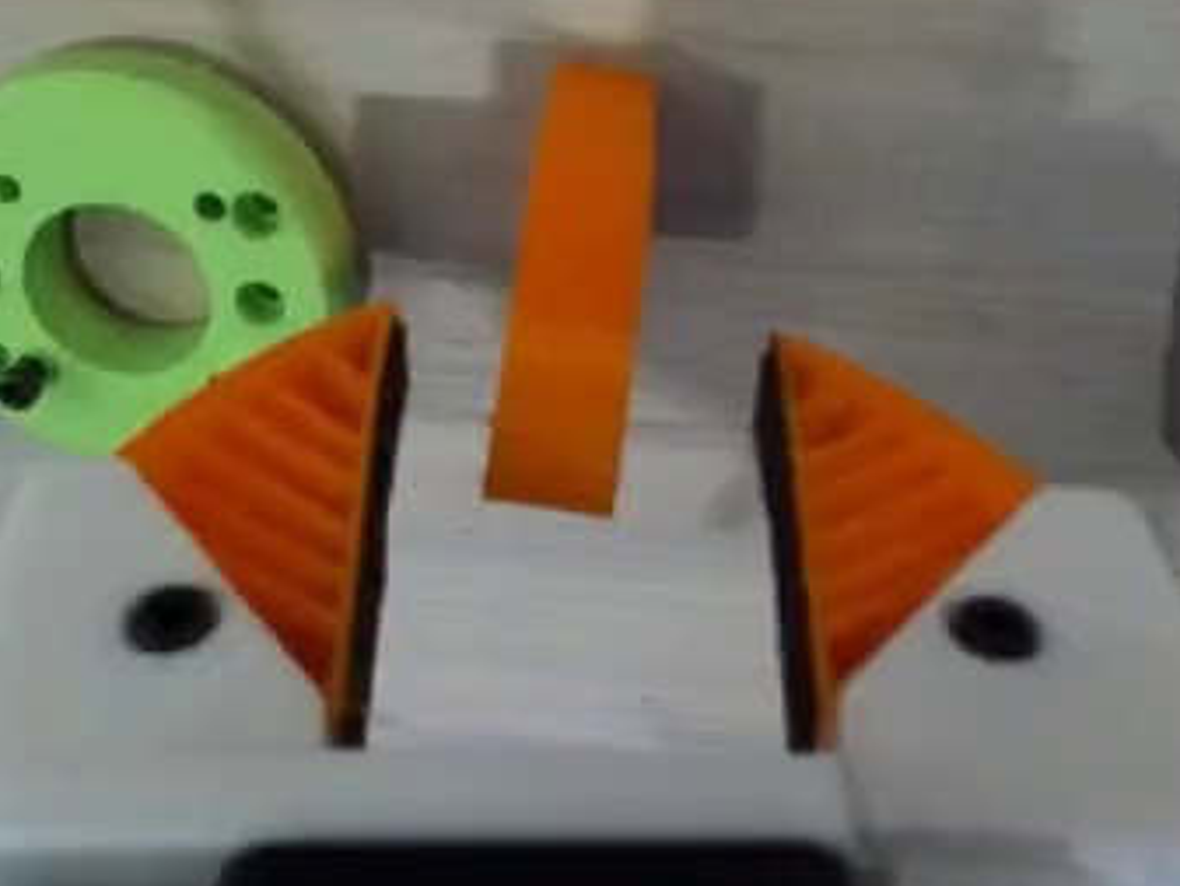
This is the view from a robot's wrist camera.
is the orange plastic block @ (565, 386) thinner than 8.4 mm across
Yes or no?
no
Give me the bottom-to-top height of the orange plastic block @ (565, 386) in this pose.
88 mm
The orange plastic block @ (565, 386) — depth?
188 mm
